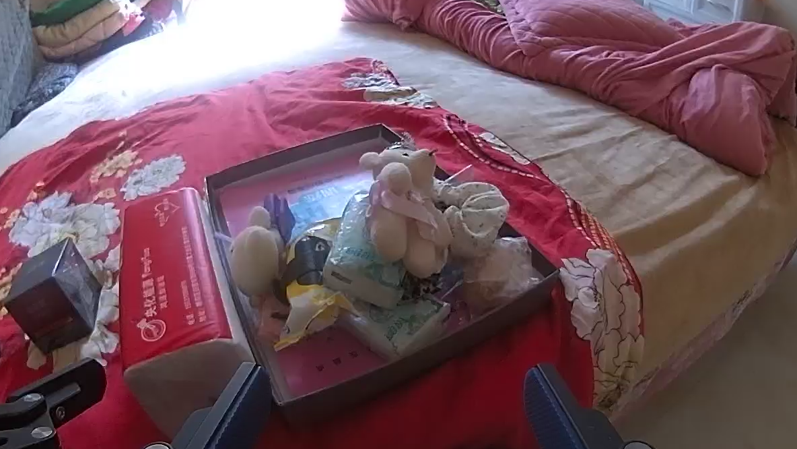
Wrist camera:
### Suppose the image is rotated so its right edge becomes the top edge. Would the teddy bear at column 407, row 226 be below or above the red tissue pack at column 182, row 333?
above

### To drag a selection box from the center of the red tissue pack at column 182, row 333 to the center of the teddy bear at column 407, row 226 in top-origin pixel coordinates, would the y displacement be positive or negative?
negative

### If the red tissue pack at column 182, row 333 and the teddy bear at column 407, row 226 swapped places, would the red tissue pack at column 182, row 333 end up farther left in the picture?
no

